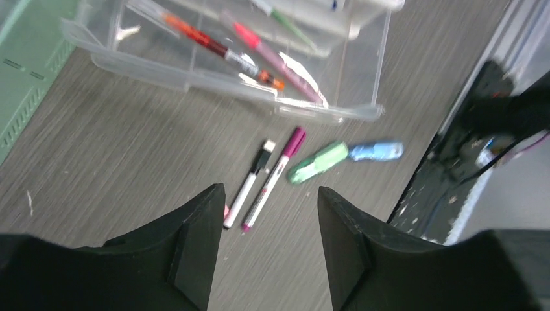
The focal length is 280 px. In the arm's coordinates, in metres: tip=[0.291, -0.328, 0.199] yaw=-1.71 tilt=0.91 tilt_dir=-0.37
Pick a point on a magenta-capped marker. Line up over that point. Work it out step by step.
Magenta-capped marker: at (298, 136)
Where the gripper would land: (226, 172)
Offset right in the picture ≈ 0.087 m
Offset up in the picture ≈ 0.042 m
Picture right, in the arm's axes = (cos(yaw), sin(yaw)) = (cos(-1.71), sin(-1.71)) = (-0.139, -0.990)
Picture up, in the arm's axes = (-sin(yaw), cos(yaw)) = (0.990, -0.139)
Move = offset right * picture right + offset up * picture up = 0.087 * (-0.139, -0.990) + 0.042 * (0.990, -0.139) = (0.029, -0.092) m
Target = tip + move = (0.291, -0.328) + (0.029, -0.092) = (0.320, -0.420) m
Length of the move = sqrt(0.029^2 + (-0.092)^2) = 0.096 m
Lined up already (within 0.02 m)? 0.096 >= 0.02, so no
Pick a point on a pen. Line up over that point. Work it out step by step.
Pen: at (227, 19)
Where the gripper would land: (226, 172)
Offset right in the picture ≈ -0.001 m
Offset up in the picture ≈ 0.170 m
Picture right, in the arm's axes = (cos(yaw), sin(yaw)) = (cos(-1.71), sin(-1.71)) = (-0.139, -0.990)
Picture up, in the arm's axes = (-sin(yaw), cos(yaw)) = (0.990, -0.139)
Move = offset right * picture right + offset up * picture up = -0.001 * (-0.139, -0.990) + 0.170 * (0.990, -0.139) = (0.168, -0.023) m
Target = tip + move = (0.291, -0.328) + (0.168, -0.023) = (0.459, -0.351) m
Length of the move = sqrt(0.168^2 + (-0.023)^2) = 0.170 m
Lined up already (within 0.02 m)? 0.170 >= 0.02, so no
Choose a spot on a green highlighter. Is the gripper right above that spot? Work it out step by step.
Green highlighter: at (331, 155)
Where the gripper would land: (226, 172)
Offset right in the picture ≈ 0.130 m
Offset up in the picture ≈ 0.019 m
Picture right, in the arm's axes = (cos(yaw), sin(yaw)) = (cos(-1.71), sin(-1.71)) = (-0.139, -0.990)
Picture up, in the arm's axes = (-sin(yaw), cos(yaw)) = (0.990, -0.139)
Move = offset right * picture right + offset up * picture up = 0.130 * (-0.139, -0.990) + 0.019 * (0.990, -0.139) = (0.001, -0.131) m
Target = tip + move = (0.291, -0.328) + (0.001, -0.131) = (0.292, -0.459) m
Length of the move = sqrt(0.001^2 + (-0.131)^2) = 0.131 m
Lined up (within 0.02 m)? 0.131 >= 0.02, so no
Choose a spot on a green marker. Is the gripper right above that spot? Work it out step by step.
Green marker: at (296, 30)
Where the gripper would land: (226, 172)
Offset right in the picture ≈ 0.063 m
Offset up in the picture ≈ 0.144 m
Picture right, in the arm's axes = (cos(yaw), sin(yaw)) = (cos(-1.71), sin(-1.71)) = (-0.139, -0.990)
Picture up, in the arm's axes = (-sin(yaw), cos(yaw)) = (0.990, -0.139)
Move = offset right * picture right + offset up * picture up = 0.063 * (-0.139, -0.990) + 0.144 * (0.990, -0.139) = (0.134, -0.082) m
Target = tip + move = (0.291, -0.328) + (0.134, -0.082) = (0.425, -0.410) m
Length of the move = sqrt(0.134^2 + (-0.082)^2) = 0.157 m
Lined up (within 0.02 m)? 0.157 >= 0.02, so no
